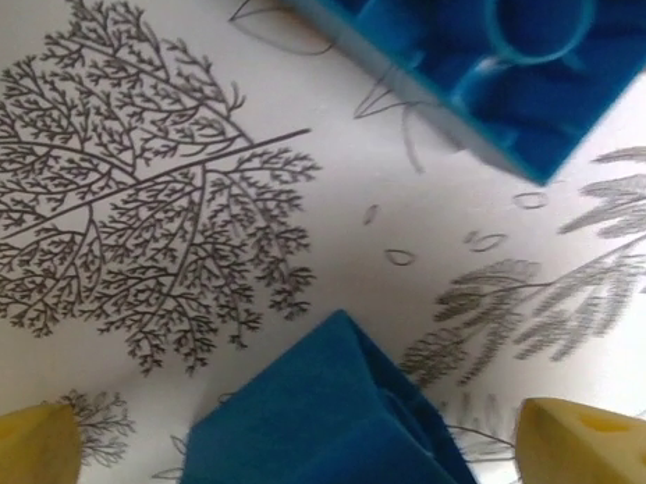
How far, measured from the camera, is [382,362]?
0.325ft

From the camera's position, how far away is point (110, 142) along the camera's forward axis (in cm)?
8.5

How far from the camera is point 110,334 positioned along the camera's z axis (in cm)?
9.5

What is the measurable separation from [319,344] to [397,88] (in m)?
0.04

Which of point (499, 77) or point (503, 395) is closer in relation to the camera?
point (499, 77)

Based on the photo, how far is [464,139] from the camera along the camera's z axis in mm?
82

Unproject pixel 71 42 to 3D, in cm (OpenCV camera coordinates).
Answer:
(-3.9, -3.1, 8.0)

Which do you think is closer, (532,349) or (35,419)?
(35,419)

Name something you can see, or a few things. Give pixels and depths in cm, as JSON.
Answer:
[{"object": "loose blue lego", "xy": [323, 449], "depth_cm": 7.3}, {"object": "upturned blue brick", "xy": [490, 6], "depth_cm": 6.5}]

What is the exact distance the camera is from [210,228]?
0.09 m

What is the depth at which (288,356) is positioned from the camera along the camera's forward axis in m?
0.10

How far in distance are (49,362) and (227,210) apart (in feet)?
0.14

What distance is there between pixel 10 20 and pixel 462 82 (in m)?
0.07

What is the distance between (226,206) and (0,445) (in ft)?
0.16

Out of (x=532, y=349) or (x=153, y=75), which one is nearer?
(x=153, y=75)

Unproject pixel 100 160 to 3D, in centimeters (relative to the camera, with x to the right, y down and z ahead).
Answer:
(-3.6, -1.3, 8.5)

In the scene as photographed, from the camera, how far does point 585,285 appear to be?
0.342ft

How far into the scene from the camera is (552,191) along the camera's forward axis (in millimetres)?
98
